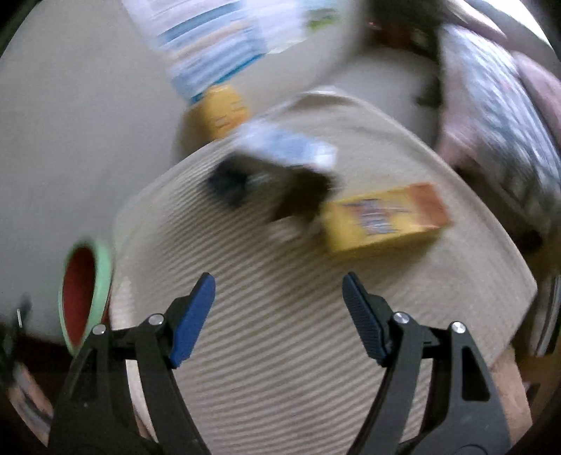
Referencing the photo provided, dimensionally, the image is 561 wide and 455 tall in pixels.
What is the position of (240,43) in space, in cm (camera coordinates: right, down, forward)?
(-14.5, -67.2, 60.6)

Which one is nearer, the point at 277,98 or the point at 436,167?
the point at 436,167

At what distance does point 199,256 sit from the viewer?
26.3 cm

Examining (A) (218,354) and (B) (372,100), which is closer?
(A) (218,354)

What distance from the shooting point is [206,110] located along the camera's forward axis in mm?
594

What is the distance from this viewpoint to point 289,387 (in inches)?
6.60

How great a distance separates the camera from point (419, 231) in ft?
0.578

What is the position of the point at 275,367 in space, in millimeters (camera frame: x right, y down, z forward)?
(-3, 150, 181)

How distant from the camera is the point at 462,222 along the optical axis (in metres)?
0.195

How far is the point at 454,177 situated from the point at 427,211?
0.369 ft

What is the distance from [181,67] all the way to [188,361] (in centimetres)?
74.5

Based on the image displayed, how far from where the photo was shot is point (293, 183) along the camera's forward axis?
219 millimetres

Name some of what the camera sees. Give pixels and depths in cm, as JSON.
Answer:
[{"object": "dark wrapper", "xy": [305, 195], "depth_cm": 21.7}, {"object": "yellow box", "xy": [382, 221], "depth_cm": 19.1}, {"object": "pale blue-white packet", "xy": [291, 147], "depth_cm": 24.1}]

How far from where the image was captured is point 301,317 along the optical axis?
0.201m

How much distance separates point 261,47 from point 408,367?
3.305ft

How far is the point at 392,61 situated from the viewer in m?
1.227

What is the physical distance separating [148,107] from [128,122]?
79 millimetres

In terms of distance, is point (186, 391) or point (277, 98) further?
point (277, 98)
